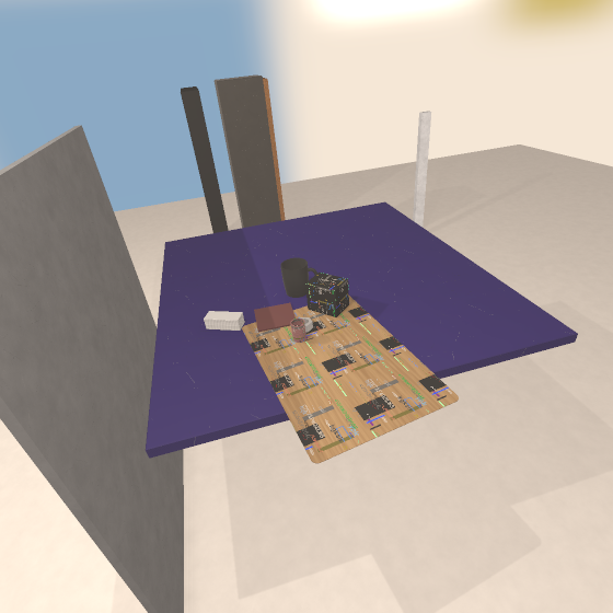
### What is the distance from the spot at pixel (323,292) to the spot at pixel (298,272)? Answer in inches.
4.6 in.

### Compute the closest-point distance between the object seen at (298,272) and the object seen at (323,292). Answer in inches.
1.0 in.

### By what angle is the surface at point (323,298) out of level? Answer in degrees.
90 degrees.

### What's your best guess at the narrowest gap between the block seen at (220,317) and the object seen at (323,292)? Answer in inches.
7.0 in.

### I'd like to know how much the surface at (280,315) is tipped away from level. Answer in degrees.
0 degrees.

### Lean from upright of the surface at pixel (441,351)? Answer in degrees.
90 degrees.

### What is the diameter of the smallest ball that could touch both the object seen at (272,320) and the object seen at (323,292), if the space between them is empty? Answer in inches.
1.6 in.

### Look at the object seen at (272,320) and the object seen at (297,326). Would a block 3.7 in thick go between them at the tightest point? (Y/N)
N.

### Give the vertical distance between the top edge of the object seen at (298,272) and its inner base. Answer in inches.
3.5 in.

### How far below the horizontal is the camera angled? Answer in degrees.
33 degrees.

